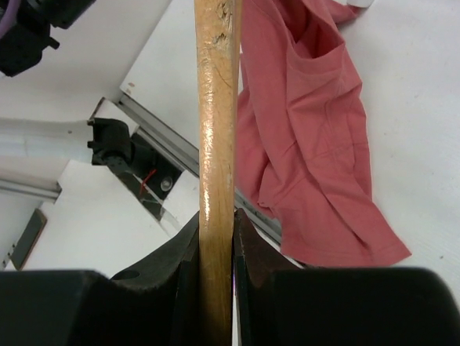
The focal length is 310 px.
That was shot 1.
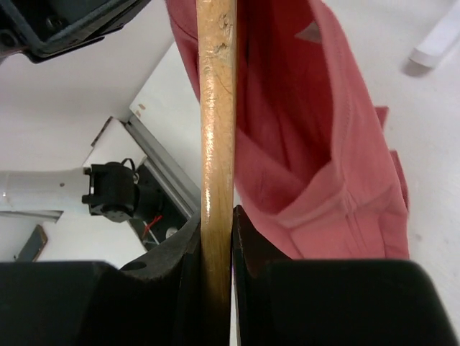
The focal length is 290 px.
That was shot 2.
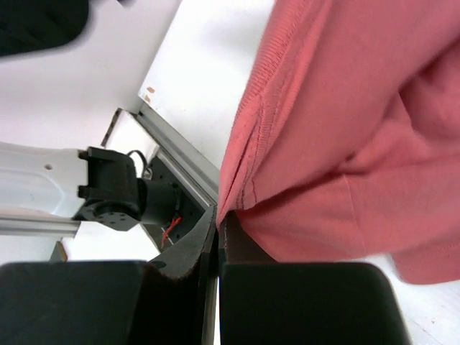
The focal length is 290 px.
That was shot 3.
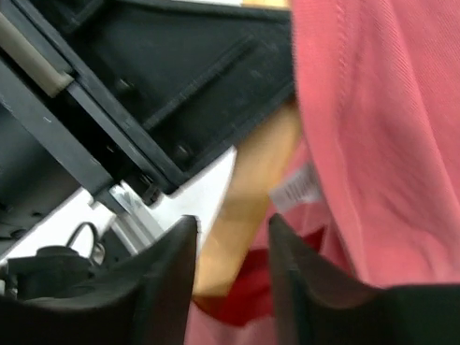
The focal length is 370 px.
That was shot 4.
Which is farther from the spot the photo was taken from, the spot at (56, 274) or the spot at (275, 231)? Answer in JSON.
{"value": "spot at (56, 274)"}
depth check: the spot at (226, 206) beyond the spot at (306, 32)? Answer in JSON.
{"value": true}
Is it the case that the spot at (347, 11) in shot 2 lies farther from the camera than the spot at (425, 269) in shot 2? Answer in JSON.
{"value": true}
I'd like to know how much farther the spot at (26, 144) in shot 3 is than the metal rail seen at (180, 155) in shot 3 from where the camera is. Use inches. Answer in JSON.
{"value_in": 3.3}
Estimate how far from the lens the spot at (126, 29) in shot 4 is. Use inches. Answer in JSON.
{"value_in": 4.9}
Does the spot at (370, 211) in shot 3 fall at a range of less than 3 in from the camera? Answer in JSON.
{"value": false}
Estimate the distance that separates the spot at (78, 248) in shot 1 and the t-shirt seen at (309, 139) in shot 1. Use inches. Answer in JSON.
{"value_in": 24.0}
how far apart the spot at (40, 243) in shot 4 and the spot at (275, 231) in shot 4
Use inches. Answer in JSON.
{"value_in": 22.9}
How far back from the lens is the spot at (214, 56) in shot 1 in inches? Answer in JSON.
{"value_in": 3.7}
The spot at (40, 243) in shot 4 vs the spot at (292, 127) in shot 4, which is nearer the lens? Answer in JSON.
{"value": "spot at (292, 127) in shot 4"}
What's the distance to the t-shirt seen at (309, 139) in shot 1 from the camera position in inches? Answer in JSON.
{"value_in": 16.7}
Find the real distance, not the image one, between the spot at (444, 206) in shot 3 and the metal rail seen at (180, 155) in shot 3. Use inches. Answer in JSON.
{"value_in": 14.0}
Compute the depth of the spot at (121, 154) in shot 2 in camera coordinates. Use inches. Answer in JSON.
{"value_in": 26.2}
